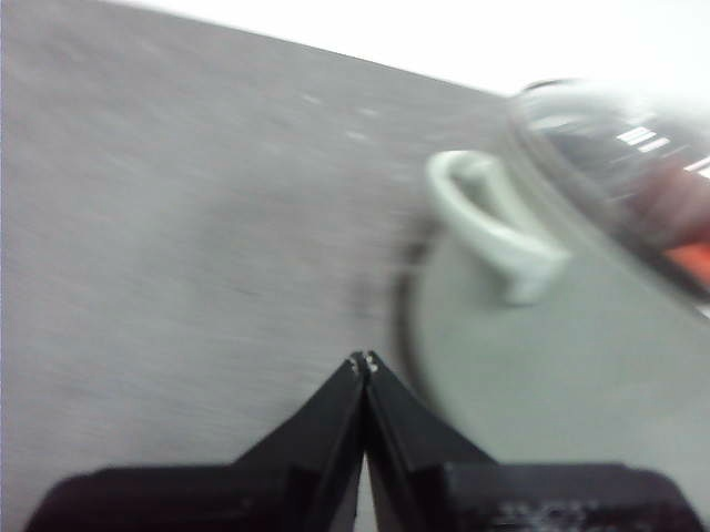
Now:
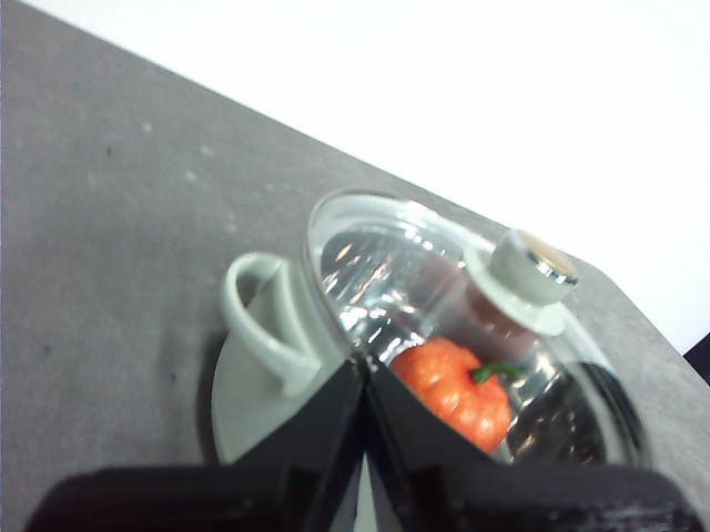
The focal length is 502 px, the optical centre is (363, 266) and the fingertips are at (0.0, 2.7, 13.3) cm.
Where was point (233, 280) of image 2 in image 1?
[442, 177]
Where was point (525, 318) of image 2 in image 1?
out of view
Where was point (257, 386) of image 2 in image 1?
[474, 296]
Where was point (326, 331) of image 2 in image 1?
[567, 216]
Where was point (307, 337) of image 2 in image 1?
[544, 225]
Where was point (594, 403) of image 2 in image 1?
out of view
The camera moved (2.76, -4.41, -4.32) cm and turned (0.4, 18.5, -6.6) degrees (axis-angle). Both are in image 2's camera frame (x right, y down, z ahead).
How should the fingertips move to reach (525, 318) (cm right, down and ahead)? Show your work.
Same point in image 1: out of view, so can't triangulate
Depth ≈ 26.3 cm
Right of the camera = (x − centre x) × depth / focal length = (525 − 363) × 26.3 / 502 = 8.5 cm
Down from the camera = (y − centre y) × depth / focal length = (318 − 266) × 26.3 / 502 = 2.7 cm
From the fingertips = (right, down, depth) − fingertips = (8.5, 2.7, 26.3) − (0.0, 2.7, 13.3) = (8.5, 0.0, 13.0) cm
If I closed now, would that point be between the fingertips? no
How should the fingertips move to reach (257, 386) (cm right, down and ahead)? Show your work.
Same point in image 1: (474, 296)
Lens distortion: small
With the camera's turn undone = (474, 296) rotated by (-0.4, -18.5, 6.6) degrees = (306, 302)
Parallax in y = 302 − 386 = -84 px
Pixels from centre = 302 − 266 = 36 px
Depth = (focal length × move down − pixels from centre × move ahead) / parallax = (502 × (-4.41) − 36 × (-4.32)) / (-84) = (-2213.82 − (-155.52)) / (-84) = -2058.3 / (-84) = 24.5 cm
Right of the camera = (x − centre x) × depth / focal length = (257 − 363) × 24.5 / 502 = -5.2 cm
Down from the camera = (y − centre y) × depth / focal length = (386 − 266) × 24.5 / 502 = 5.9 cm
From the fingertips = (right, down, depth) − fingertips = (-5.2, 5.9, 24.5) − (0.0, 2.7, 13.3) = (-5.2, 3.2, 11.2) cm
If I closed now, would that point be between the fingertips? no
